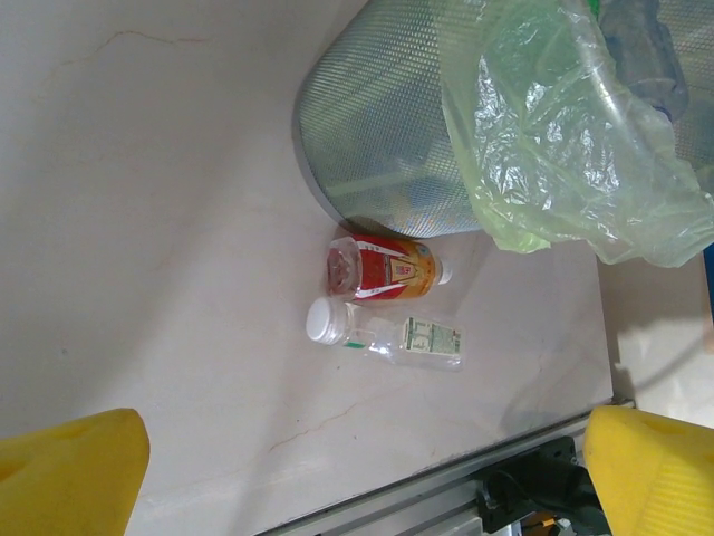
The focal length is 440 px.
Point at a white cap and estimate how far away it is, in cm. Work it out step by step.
Position in the image: (326, 326)
Edge pixels: (323, 343), (330, 298)
Size in pixels = √((330 - 323)² + (343 - 298)²) = 46 px
True size ≈ 3.8 cm
Distance = focal length · true size / size in pixels = 440 · 3.8 / 46 = 36.3 cm
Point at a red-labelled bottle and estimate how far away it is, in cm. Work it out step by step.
Position in the image: (368, 267)
Edge pixels: (389, 239), (389, 298)
Size in pixels = 298 - 239 = 59 px
True size ≈ 5.4 cm
Distance = focal length · true size / size in pixels = 440 · 5.4 / 59 = 40.3 cm
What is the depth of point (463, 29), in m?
0.223
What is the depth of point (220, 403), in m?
0.350
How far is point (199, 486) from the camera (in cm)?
33.4
